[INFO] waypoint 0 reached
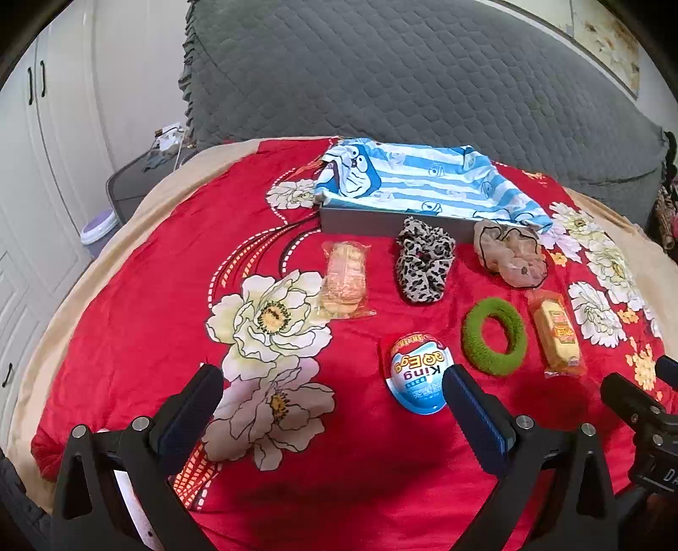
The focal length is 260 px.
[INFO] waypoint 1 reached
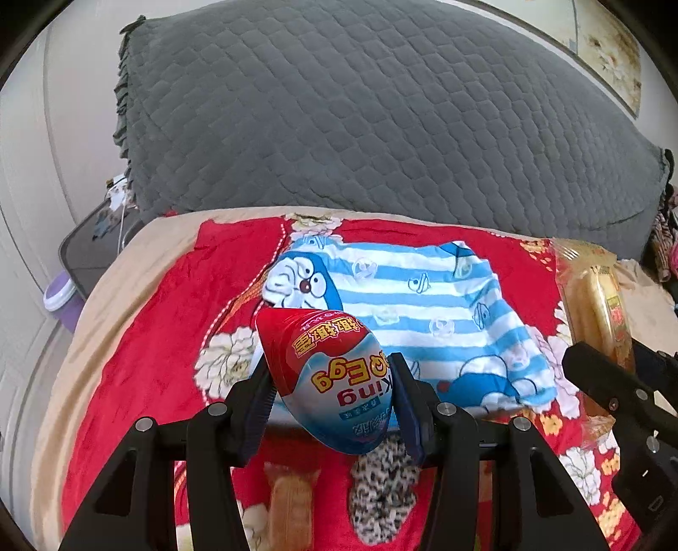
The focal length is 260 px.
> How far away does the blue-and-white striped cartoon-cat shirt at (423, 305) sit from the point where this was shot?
341 mm
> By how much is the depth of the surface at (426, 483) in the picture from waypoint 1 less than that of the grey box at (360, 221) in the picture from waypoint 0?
91 mm
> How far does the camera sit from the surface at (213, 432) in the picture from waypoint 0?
151 mm
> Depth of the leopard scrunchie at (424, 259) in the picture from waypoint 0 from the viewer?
235 mm
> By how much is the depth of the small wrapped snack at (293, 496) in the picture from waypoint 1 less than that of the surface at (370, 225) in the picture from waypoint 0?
97 mm
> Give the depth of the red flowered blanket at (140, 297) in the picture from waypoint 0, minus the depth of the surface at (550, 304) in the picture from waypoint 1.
-133 mm
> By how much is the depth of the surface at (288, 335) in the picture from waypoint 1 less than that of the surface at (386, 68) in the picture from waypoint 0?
412 mm
